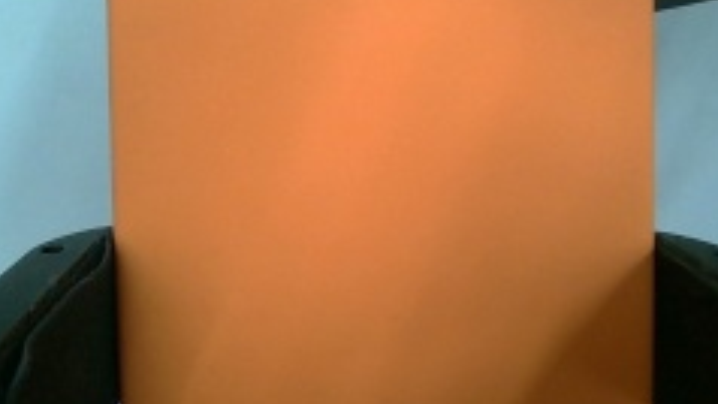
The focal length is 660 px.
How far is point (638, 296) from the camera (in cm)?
8.4
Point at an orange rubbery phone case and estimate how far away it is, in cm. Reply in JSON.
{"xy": [384, 94], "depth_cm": 8.2}
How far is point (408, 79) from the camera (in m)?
0.082
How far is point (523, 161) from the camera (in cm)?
8.3
